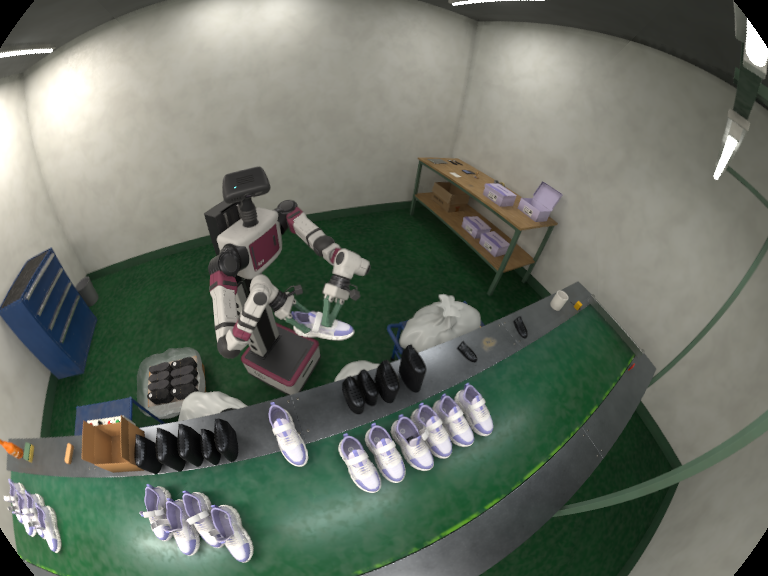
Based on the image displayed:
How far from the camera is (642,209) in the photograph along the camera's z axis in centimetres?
143.5

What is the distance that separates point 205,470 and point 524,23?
4.10 m

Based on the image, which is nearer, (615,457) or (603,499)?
(603,499)

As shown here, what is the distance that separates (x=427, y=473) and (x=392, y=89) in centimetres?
330.9

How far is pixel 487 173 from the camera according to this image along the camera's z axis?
296.8 cm

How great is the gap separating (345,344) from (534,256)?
212.4 centimetres

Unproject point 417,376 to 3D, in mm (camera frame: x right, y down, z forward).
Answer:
(116, 306, 905)

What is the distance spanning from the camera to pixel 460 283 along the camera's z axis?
269.9 centimetres

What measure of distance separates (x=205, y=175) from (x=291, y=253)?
1296 millimetres

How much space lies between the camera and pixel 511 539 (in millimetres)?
558

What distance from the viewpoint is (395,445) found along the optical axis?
0.76m

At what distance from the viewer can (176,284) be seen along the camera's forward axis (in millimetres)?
2252

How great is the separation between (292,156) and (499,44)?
8.928ft

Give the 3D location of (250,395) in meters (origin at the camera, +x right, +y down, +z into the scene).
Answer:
(-0.919, 0.740, 1.625)

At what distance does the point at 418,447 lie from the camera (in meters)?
0.76

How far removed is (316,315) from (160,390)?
1.43m

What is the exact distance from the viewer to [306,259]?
272.1 cm

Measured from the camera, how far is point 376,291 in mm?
2491

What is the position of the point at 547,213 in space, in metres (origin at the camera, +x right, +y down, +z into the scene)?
(1.523, -0.694, 2.165)

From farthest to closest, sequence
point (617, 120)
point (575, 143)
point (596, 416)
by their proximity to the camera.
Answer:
point (575, 143), point (617, 120), point (596, 416)

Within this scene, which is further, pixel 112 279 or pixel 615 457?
pixel 112 279

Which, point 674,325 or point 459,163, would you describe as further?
point 459,163

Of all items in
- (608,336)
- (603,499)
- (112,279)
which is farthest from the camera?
(112,279)
